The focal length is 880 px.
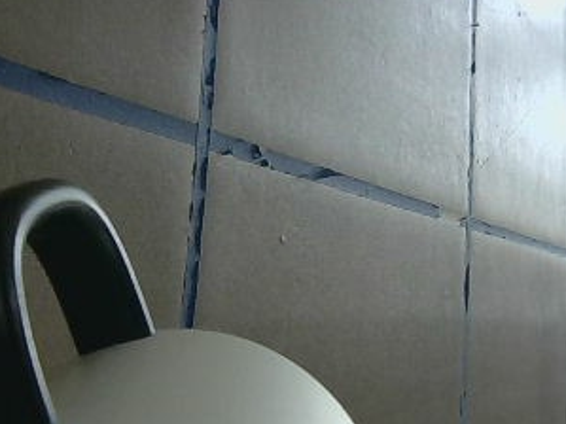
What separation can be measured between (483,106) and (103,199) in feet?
1.68

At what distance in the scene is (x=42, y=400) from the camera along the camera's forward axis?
0.10 m

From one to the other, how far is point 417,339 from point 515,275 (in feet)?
0.91

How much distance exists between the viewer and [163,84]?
38.2 cm

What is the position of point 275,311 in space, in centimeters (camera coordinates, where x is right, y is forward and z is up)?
(-0.4, 46.6, -5.2)

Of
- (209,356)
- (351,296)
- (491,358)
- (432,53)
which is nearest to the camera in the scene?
(209,356)

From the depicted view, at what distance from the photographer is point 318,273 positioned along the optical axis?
0.51 meters

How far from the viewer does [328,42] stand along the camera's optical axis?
0.52 meters

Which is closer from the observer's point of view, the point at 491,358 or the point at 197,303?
the point at 197,303

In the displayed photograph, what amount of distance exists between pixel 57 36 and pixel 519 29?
2.193 feet

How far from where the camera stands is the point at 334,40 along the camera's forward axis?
0.53 m

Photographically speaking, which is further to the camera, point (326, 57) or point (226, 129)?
point (326, 57)

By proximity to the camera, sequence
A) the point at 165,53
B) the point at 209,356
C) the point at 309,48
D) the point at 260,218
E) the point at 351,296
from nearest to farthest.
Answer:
the point at 209,356 < the point at 165,53 < the point at 260,218 < the point at 309,48 < the point at 351,296

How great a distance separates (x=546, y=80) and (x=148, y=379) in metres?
0.94

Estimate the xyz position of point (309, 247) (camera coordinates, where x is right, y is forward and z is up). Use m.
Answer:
(0.015, 0.499, -0.020)

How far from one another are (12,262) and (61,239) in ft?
0.10

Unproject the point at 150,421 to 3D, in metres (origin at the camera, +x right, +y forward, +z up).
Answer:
(-0.016, 0.109, -0.025)

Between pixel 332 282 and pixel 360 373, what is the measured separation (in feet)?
0.23

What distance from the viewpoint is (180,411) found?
0.11m

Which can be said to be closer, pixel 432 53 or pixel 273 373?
pixel 273 373

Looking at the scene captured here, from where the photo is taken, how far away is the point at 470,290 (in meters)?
0.75

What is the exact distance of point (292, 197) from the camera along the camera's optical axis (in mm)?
482

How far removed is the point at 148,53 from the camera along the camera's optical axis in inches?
14.73
